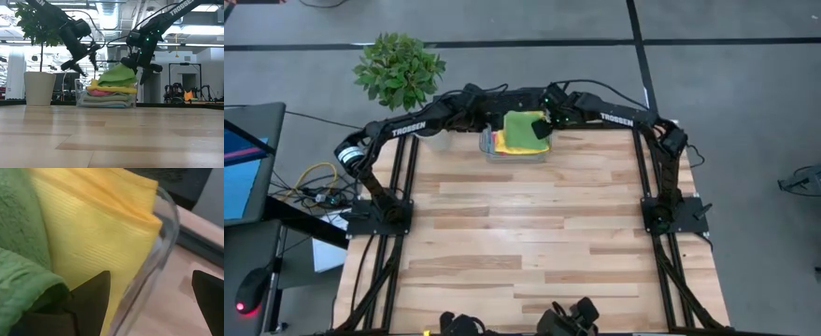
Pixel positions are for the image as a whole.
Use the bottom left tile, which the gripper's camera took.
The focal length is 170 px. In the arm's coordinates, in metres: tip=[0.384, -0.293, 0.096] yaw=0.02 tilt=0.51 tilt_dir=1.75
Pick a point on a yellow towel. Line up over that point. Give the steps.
Yellow towel: pixel (97, 220)
Spot straight below the gripper: (151, 274)
Error right in the picture ≈ -0.039 m
Error up in the picture ≈ 0.039 m
Picture right, in the arm's axes = (cos(yaw), sin(yaw)) = (cos(0.02), sin(0.02)) = (1.000, 0.020)
Picture up, in the arm's axes = (-sin(yaw), cos(yaw)) = (-0.020, 1.000)
Move = error right * picture right + error up * picture up = -0.039 * (1.000, 0.020) + 0.039 * (-0.020, 1.000) = (-0.040, 0.038) m
Goal = tip + move = (0.384, -0.293) + (-0.040, 0.038) = (0.344, -0.255) m
Length of the move = sqrt((-0.040)^2 + 0.038^2) = 0.055 m
Lined up before the move (within 0.02 m)? 0.055 >= 0.02, so no
